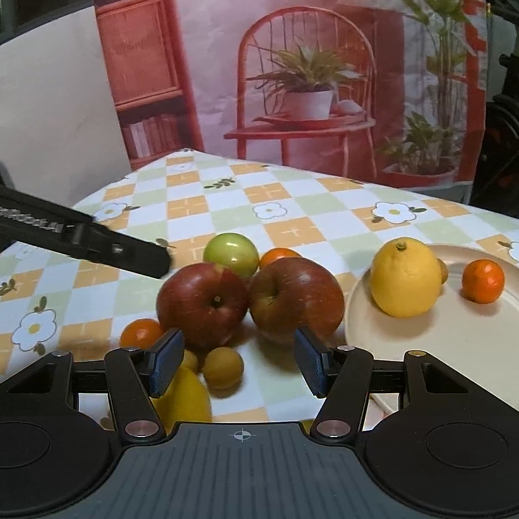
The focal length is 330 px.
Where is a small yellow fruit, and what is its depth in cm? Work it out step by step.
Pixel: (222, 366)
Edges: (214, 349), (232, 387)
Apparent span = √((232 − 214)² + (387 − 349)²) = 42 px
Physical span ≈ 2.7 cm
Depth = focal length × physical span ÷ apparent span = 330 × 2.7 ÷ 42 = 21.2 cm
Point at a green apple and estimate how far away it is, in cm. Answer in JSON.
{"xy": [232, 252], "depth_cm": 27.0}
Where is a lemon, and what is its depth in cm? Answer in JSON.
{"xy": [403, 279], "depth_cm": 19.7}
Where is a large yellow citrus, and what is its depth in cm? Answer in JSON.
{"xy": [182, 400], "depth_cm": 15.0}
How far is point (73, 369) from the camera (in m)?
0.08
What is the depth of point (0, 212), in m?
0.10
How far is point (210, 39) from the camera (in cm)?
69.2
